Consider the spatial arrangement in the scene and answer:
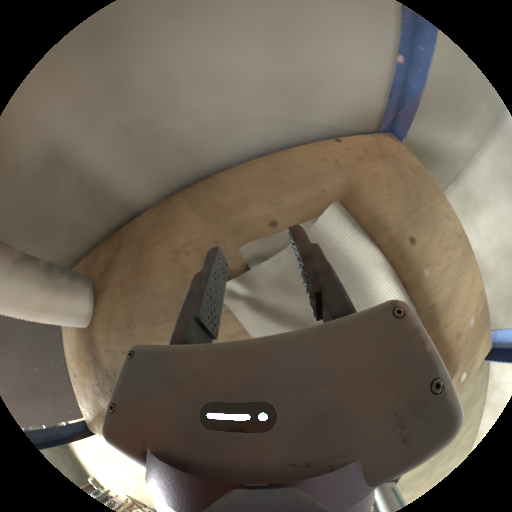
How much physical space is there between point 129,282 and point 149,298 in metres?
0.053

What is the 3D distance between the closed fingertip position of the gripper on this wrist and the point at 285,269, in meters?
0.046

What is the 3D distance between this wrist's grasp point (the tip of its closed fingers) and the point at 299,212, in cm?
7.6

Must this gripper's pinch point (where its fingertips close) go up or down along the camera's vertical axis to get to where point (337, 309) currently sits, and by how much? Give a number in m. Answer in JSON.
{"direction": "down", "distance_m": 0.031}

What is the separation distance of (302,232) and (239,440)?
0.113m

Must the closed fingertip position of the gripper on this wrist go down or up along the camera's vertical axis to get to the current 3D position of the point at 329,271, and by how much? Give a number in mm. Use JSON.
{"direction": "down", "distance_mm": 18}

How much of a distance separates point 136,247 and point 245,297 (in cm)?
19.1

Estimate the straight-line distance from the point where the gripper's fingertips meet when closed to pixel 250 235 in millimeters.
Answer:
50

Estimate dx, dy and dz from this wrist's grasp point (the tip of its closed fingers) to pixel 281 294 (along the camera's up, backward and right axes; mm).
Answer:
(-48, -19, 24)

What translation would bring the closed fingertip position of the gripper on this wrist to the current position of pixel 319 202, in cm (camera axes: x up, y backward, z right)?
(5.1, -4.4, 7.4)

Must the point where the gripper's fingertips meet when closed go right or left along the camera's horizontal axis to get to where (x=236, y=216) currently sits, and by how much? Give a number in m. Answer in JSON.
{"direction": "left", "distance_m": 0.024}

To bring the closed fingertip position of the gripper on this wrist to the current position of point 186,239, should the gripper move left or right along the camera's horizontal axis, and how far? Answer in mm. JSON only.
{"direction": "left", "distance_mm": 88}

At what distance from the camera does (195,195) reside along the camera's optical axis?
0.231 meters

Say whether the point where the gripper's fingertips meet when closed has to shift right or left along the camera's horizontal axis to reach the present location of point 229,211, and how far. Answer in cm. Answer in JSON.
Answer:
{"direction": "left", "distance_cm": 3.3}

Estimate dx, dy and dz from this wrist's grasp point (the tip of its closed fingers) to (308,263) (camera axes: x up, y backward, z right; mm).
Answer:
(-15, 59, 26)

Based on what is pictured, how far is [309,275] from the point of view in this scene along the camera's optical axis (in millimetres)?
80

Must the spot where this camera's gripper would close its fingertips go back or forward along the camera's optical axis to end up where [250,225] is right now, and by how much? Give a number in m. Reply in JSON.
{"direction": "forward", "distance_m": 0.052}

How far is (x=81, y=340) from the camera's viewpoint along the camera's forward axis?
204mm

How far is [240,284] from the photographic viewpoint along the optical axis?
17.0 centimetres

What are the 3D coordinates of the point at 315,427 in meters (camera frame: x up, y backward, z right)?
(-0.035, -0.022, 0.012)
